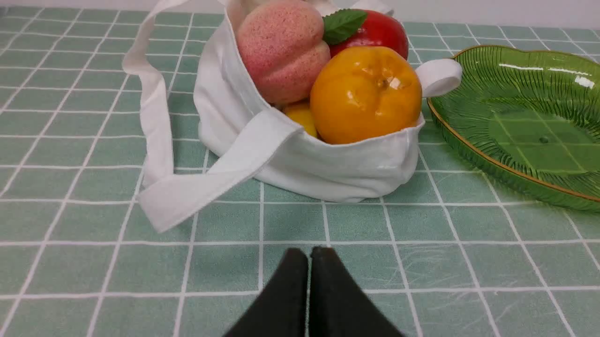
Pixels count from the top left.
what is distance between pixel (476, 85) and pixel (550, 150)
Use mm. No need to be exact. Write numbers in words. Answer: one hundred nine millimetres
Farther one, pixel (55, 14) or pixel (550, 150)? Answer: pixel (55, 14)
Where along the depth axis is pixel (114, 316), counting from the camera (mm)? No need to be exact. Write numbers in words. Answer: two hundred forty-eight millimetres
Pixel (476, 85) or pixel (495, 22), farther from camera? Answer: pixel (495, 22)
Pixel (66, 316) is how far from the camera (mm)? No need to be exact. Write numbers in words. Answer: two hundred forty-six millimetres
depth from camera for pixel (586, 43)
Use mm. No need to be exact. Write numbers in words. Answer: six hundred two millimetres
